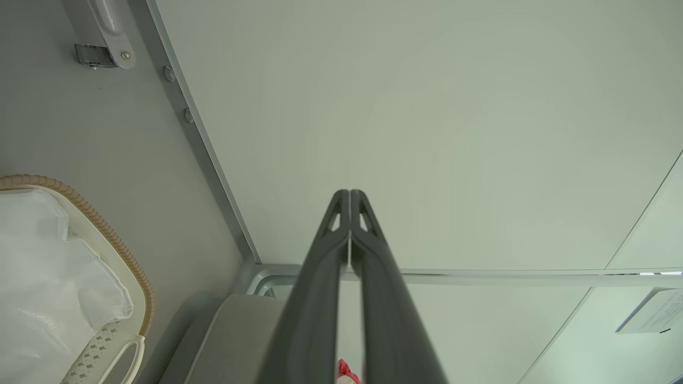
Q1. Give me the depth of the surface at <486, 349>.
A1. Relative to the camera, the surface at <486, 349> sits at a depth of 101.0 centimeters.

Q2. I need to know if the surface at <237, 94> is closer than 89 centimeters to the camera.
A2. yes

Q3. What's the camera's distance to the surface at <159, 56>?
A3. The surface at <159, 56> is at a depth of 60.3 centimeters.

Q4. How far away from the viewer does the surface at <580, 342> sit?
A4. From the viewpoint of this photo, the surface at <580, 342> is 91.3 centimeters away.

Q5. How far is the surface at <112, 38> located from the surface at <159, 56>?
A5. The direct distance between the surface at <112, 38> and the surface at <159, 56> works out to 19.9 centimeters.

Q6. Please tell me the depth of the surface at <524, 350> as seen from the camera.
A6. The photo places the surface at <524, 350> at a depth of 99.1 centimeters.

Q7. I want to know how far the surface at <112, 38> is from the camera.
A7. The surface at <112, 38> sits 41.9 centimeters from the camera.

